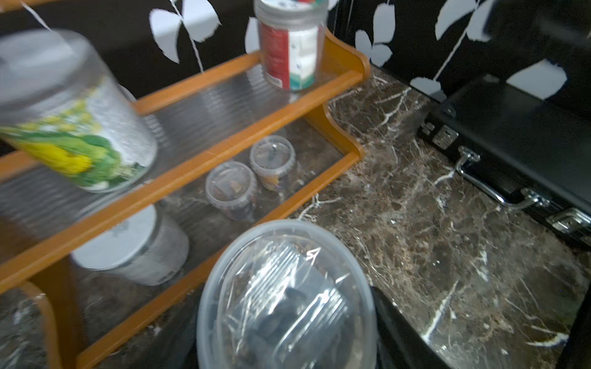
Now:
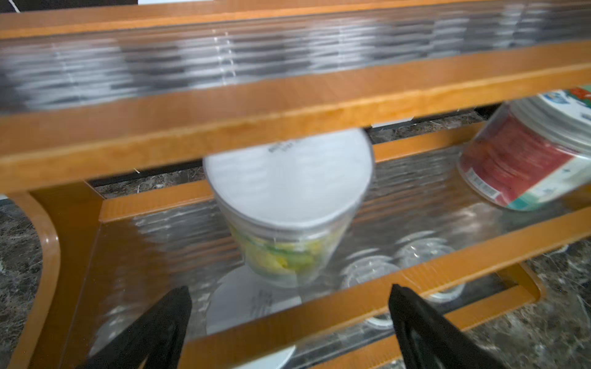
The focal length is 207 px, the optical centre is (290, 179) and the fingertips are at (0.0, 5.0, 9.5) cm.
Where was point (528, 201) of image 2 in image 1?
[297, 80]
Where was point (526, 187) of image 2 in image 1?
[286, 68]
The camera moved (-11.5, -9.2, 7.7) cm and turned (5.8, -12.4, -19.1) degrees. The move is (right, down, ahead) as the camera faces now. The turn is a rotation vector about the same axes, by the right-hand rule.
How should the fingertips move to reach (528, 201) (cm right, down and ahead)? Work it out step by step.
In image 1: (297, 80)
Lens distortion: small
Corrected for the turn = (297, 80) rotated by (-5.8, 12.4, 19.1) degrees = (370, 115)
Disparity in x = 370 - 528 = -158 px
Pixels from centre = 370 - 290 = 80 px
Depth = (focal length * move right - pixels from centre * move ahead) / disparity = (207 * (-11.5) - 80 * 7.7) / (-158) = (-2380.5 - 616) / (-158) = -2996.5 / (-158) = 19.0 cm
Right of the camera = (x - centre x) * depth / focal length = (528 - 290) * 19.0 / 207 = 21.8 cm
Down from the camera = (y - centre y) * depth / focal length = (201 - 179) * 19.0 / 207 = 2.0 cm
From the fingertips = (right, down, depth) - fingertips = (21.8, 2.0, 19.0) - (0.0, 5.0, 9.5) = (21.8, -3.0, 9.5) cm
Between the fingers? no
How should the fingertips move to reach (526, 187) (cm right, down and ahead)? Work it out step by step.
In image 1: (286, 68)
Lens distortion: small
Corrected for the turn = (286, 68) rotated by (-5.8, 12.4, 19.1) degrees = (363, 102)
Disparity in x = 363 - 526 = -163 px
Pixels from centre = 363 - 290 = 73 px
Depth = (focal length * move right - pixels from centre * move ahead) / disparity = (207 * (-11.5) - 73 * 7.7) / (-163) = (-2380.5 - 562.1) / (-163) = -2942.6 / (-163) = 18.1 cm
Right of the camera = (x - centre x) * depth / focal length = (526 - 290) * 18.1 / 207 = 20.6 cm
Down from the camera = (y - centre y) * depth / focal length = (187 - 179) * 18.1 / 207 = 0.7 cm
From the fingertips = (right, down, depth) - fingertips = (20.6, 0.7, 18.1) - (0.0, 5.0, 9.5) = (20.6, -4.3, 8.6) cm
Between the fingers? no
